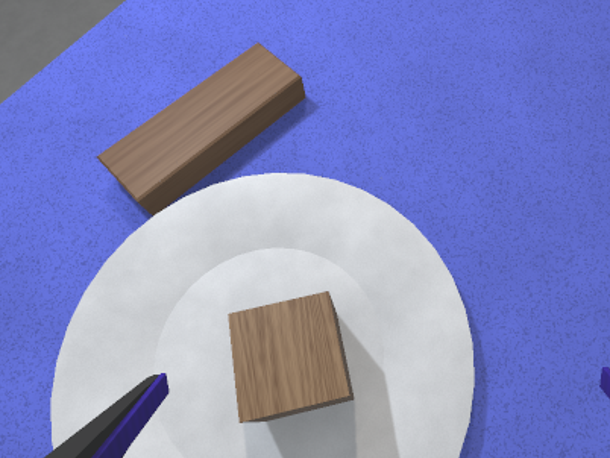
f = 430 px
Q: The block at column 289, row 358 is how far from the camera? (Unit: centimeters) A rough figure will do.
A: Approx. 21 cm
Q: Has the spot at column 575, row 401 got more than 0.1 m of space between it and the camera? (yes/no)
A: Yes
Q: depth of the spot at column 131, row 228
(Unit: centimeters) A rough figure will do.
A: Approx. 31 cm
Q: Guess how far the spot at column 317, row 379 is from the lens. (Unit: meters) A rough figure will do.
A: Approx. 0.20 m
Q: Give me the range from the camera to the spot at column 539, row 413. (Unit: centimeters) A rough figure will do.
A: Approx. 22 cm
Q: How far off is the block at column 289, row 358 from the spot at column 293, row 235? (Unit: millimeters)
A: Approx. 96 mm
